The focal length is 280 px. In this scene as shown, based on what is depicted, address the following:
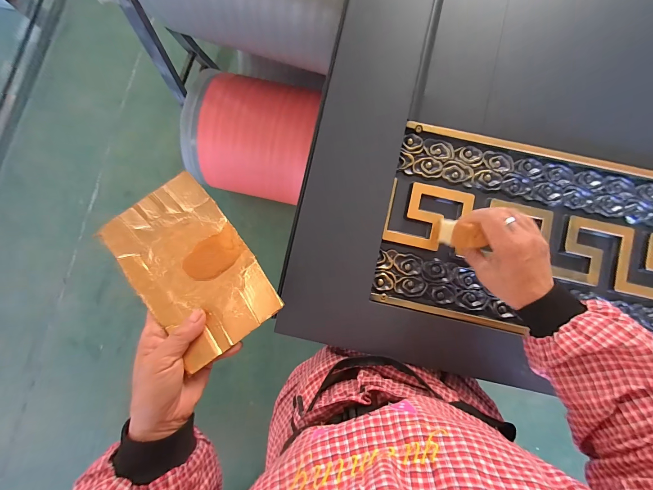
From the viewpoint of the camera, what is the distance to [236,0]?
625mm

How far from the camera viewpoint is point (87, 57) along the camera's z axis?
1.214 m

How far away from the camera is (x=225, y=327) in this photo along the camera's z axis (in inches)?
10.71

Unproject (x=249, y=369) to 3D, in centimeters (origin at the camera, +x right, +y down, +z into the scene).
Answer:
(-32.1, 51.4, 114.9)

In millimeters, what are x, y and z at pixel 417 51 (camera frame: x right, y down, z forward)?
(135, -285, 412)

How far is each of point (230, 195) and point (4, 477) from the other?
52.45 inches

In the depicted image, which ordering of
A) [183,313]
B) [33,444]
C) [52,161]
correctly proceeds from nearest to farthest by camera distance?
[183,313], [33,444], [52,161]

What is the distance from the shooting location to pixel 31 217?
4.049 feet

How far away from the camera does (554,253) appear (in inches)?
15.91

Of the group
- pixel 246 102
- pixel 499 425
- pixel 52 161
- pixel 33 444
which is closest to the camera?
pixel 499 425

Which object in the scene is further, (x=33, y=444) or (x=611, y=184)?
(x=33, y=444)

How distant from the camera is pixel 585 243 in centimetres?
40.4

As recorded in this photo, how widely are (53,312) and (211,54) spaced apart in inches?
53.80

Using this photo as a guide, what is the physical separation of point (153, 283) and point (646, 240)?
635mm

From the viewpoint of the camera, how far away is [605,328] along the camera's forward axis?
248 mm

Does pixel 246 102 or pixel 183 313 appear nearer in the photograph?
pixel 183 313

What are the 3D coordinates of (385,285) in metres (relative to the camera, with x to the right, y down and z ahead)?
(0.085, 0.058, 0.399)

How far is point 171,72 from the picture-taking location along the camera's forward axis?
0.953 metres

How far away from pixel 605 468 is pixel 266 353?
1.080 m

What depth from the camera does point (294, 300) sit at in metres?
0.428

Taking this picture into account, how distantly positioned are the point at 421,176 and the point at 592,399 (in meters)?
0.304

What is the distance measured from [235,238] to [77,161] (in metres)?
1.488
